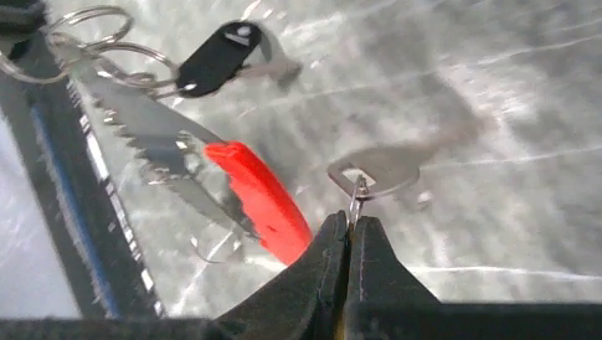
Question: Please report the distance between the lens and the spot at (530, 6). Roughly is fine.
Answer: 16cm

Question: I'd like to know the distance between the spot at (482, 6) and the spot at (11, 104). Roughly is fine.
Answer: 43cm

Question: Compare the depth of the spot at (230, 14) and the spot at (325, 4). Which is farther?
Answer: The spot at (230, 14)

Question: Measured from the camera, is the spot at (482, 6) farther than the spot at (328, 185)?
Answer: No

